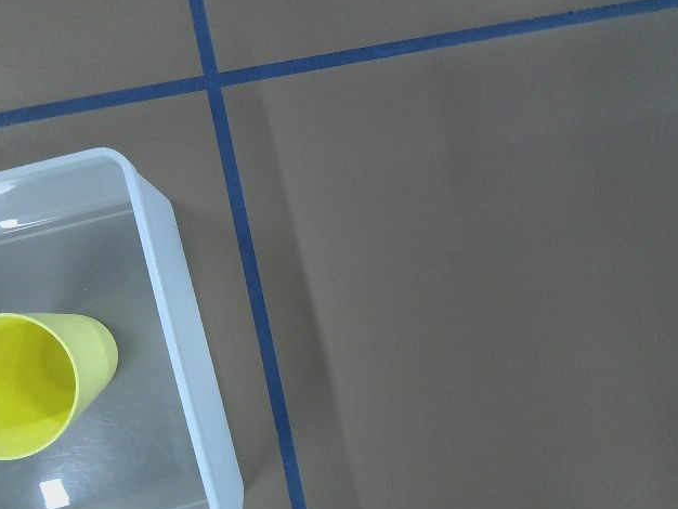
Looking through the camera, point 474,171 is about 365 mm away.
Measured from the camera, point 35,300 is 345 mm away.
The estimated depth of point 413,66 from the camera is 363 mm.
